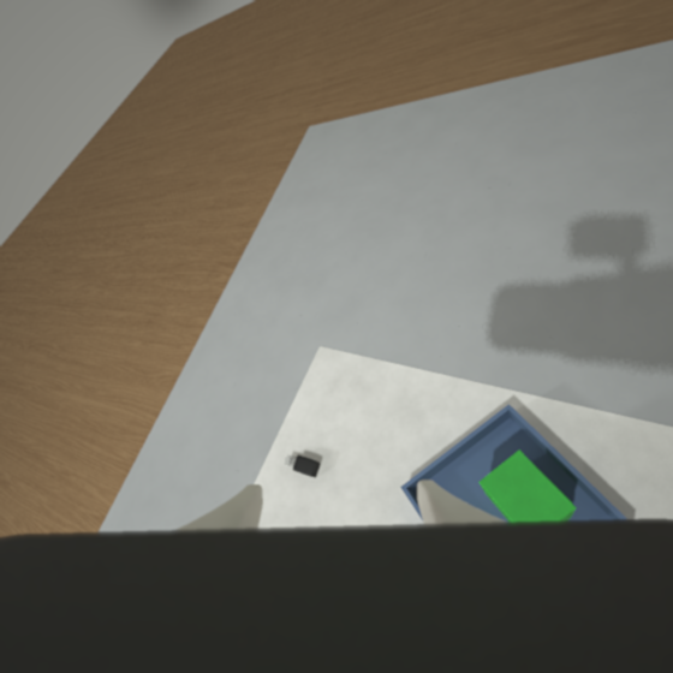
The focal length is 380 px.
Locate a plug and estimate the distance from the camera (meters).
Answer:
(303, 465), 0.432 meters

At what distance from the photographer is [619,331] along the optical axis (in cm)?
38.0

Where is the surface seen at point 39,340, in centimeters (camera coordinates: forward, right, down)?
(227.6, -177.7, 2.5)

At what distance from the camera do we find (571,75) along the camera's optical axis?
59.2cm

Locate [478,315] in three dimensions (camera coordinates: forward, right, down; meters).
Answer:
(0.452, 0.169, -0.025)

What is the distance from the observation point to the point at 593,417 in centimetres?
35.2

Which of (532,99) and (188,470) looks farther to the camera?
(532,99)

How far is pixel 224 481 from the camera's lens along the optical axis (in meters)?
0.48

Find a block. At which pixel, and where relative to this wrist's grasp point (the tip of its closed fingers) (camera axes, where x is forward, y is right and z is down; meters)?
(525, 492), offset (0.182, 0.144, 0.074)

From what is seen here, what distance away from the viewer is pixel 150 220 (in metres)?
2.47

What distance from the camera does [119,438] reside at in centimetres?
155.8

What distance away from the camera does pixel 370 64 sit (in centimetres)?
229.4

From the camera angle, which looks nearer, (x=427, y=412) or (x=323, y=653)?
(x=323, y=653)

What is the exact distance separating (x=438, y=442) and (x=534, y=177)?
0.39 metres

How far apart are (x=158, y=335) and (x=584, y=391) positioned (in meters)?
1.80

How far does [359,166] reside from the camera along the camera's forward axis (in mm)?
702

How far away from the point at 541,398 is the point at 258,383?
352 millimetres

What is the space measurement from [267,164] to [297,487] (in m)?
2.15
